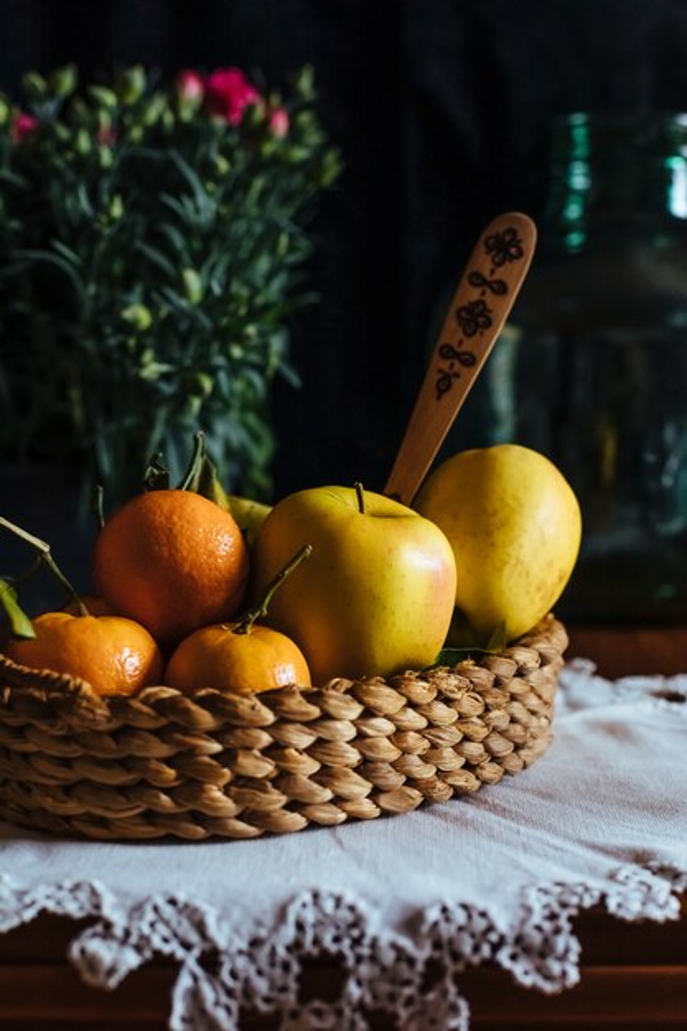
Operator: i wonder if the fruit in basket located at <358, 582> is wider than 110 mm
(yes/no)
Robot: no
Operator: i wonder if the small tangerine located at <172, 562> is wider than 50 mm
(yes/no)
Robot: yes
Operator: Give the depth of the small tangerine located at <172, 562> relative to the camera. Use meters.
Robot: 0.746 m
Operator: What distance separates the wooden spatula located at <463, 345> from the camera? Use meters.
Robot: 0.835 m
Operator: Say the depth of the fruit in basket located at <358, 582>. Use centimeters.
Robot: 73.7 cm
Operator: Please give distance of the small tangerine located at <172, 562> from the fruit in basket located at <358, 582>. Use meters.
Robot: 0.072 m
